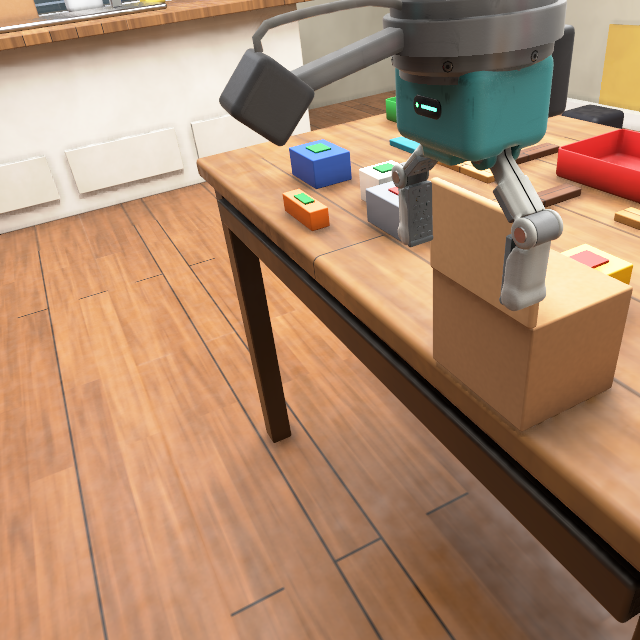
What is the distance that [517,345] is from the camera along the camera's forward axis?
0.427 m

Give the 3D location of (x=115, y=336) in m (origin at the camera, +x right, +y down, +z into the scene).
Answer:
(-0.756, 0.061, 2.130)

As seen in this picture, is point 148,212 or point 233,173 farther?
point 148,212

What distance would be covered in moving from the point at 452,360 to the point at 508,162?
0.998ft

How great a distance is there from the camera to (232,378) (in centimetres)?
184.1

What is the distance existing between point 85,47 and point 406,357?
117.97 inches

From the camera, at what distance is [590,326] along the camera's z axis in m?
0.435

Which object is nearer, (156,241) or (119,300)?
(119,300)

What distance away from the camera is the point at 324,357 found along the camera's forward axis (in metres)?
1.882

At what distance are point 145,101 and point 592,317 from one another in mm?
3187

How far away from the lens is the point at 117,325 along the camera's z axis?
219.5 cm

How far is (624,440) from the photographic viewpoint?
44.2 cm

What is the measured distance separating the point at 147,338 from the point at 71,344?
287 mm

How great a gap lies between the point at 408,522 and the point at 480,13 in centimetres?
126.4

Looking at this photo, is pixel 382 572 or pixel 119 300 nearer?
pixel 382 572

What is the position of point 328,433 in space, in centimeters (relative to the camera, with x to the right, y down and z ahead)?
(2.3, 31.3, 158.7)

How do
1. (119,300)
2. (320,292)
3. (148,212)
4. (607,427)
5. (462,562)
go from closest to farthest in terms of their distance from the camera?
(607,427)
(320,292)
(462,562)
(119,300)
(148,212)

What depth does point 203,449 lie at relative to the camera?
62.47 inches

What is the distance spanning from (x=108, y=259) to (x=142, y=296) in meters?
0.473

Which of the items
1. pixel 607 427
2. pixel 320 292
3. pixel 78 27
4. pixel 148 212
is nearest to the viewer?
pixel 607 427

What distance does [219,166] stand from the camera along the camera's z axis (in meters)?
1.139

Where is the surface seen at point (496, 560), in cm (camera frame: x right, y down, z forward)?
(37.3, 50.8, 121.6)

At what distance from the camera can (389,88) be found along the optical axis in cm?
503.9
